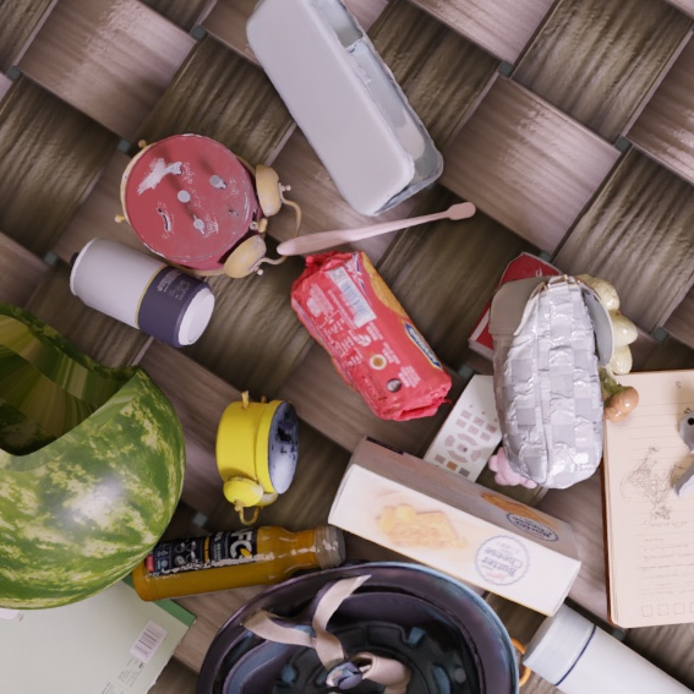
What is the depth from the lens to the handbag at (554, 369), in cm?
92.8
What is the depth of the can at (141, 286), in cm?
100.9
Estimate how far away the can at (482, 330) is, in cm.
99.7
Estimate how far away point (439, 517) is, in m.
0.93
